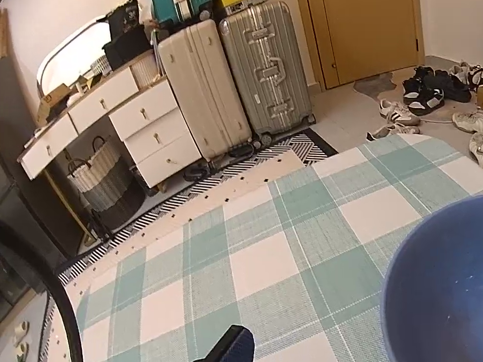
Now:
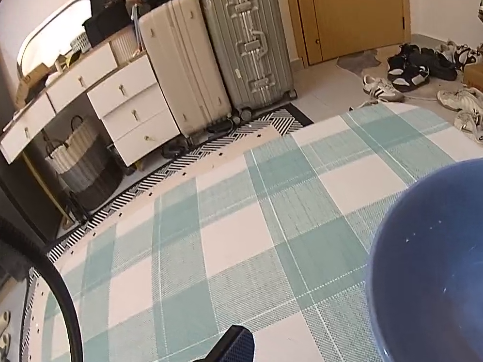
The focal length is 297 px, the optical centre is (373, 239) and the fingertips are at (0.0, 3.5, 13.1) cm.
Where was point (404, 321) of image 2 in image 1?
[415, 339]
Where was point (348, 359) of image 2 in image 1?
out of view
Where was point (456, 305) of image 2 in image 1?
[463, 325]
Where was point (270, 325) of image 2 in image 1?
[296, 344]
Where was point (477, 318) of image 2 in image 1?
[482, 337]
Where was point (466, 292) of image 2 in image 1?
[473, 313]
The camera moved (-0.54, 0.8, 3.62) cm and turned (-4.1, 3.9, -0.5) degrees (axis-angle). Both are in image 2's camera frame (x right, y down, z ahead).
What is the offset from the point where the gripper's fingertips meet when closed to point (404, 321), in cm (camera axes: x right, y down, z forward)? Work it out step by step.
Same point in image 1: (415, 339)
Lens distortion: too large to triangulate
Depth by eye: about 19.4 cm
Right of the camera: about 2.1 cm
Down from the camera: about 5.5 cm
Offset = (right, down, depth) - fingertips = (2.1, 5.5, 19.4) - (0.0, 3.5, 13.1) = (2.1, 2.0, 6.3) cm
Between the fingers? no
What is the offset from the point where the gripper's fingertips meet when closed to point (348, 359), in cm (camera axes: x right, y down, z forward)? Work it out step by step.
Same point in image 1: out of view, so can't triangulate
Depth by eye: about 26.5 cm
Right of the camera: about -2.4 cm
Down from the camera: about 11.4 cm
Offset = (right, down, depth) - fingertips = (-2.4, 11.4, 26.5) - (0.0, 3.5, 13.1) = (-2.4, 7.9, 13.4) cm
Between the fingers? no
